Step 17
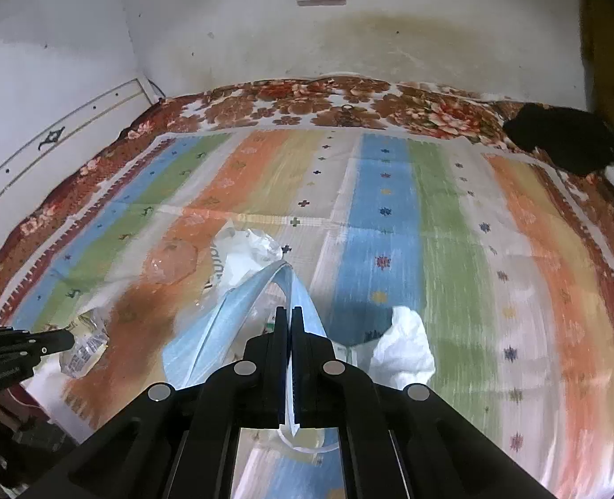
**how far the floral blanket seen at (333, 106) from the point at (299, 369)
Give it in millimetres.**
921 millimetres

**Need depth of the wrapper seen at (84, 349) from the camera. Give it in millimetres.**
180 millimetres, roughly.

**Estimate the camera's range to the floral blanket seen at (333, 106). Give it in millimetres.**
Close to 834 millimetres.

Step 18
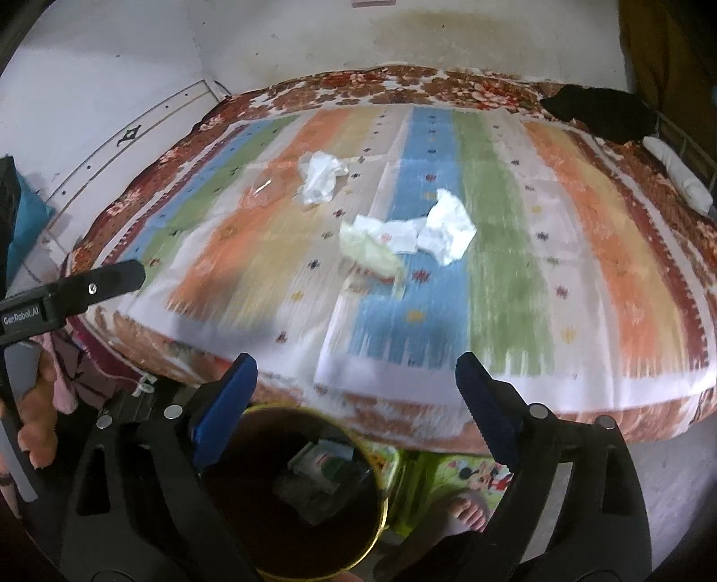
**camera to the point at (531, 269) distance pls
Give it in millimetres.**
That's 316 millimetres.

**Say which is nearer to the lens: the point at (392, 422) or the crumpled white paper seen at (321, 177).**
The point at (392, 422) is closer.

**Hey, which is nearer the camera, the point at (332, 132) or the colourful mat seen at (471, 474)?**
I'd say the colourful mat seen at (471, 474).

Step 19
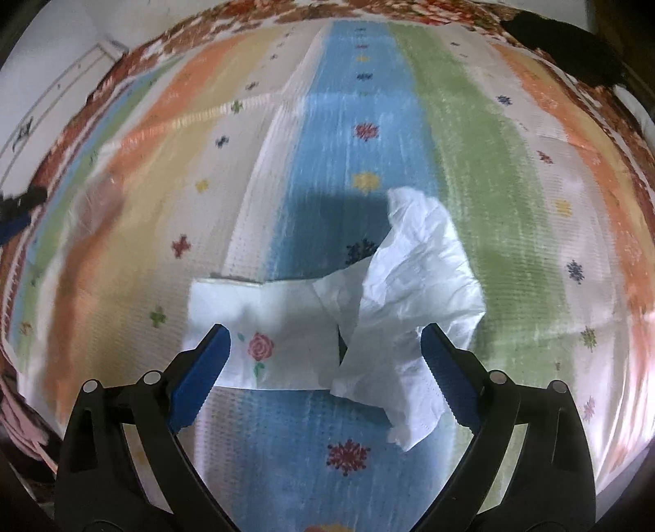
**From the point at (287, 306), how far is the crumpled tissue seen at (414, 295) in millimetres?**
Straight line: 71 millimetres.

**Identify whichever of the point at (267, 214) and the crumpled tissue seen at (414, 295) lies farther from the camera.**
The point at (267, 214), I'd say.

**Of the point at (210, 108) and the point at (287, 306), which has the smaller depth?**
Pretty sure it's the point at (287, 306).

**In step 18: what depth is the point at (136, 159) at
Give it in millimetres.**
Depth: 792 millimetres.

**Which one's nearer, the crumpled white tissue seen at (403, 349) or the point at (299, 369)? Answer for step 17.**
The point at (299, 369) is in front.

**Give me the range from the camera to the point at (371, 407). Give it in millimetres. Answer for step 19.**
It's about 115 millimetres away.

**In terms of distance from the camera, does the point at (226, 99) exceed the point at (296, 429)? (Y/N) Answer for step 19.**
Y.

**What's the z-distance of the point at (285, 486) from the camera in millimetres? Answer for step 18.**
The point at (285, 486) sits about 380 millimetres away.

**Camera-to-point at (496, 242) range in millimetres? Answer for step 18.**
Roughly 355 millimetres.

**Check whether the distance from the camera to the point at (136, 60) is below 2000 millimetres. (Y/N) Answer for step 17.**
Y.

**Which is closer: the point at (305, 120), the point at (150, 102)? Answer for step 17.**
The point at (305, 120), it seems.

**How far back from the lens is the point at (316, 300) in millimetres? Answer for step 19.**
Maybe 142 millimetres.

